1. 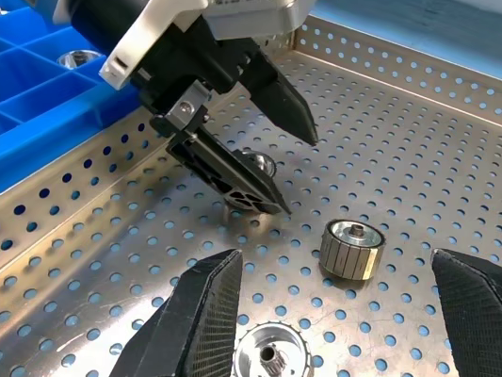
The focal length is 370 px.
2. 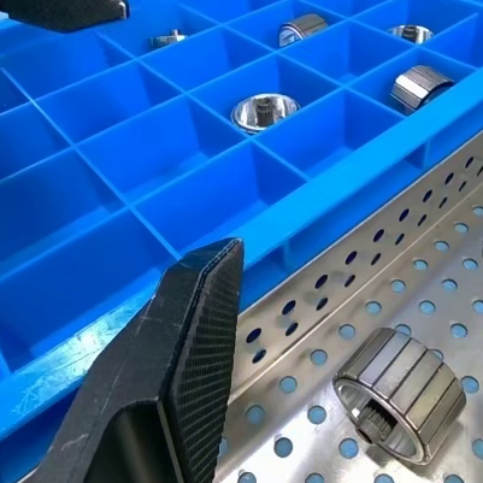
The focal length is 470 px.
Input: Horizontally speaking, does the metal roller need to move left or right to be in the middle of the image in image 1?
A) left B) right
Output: A
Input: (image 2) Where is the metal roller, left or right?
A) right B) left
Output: A
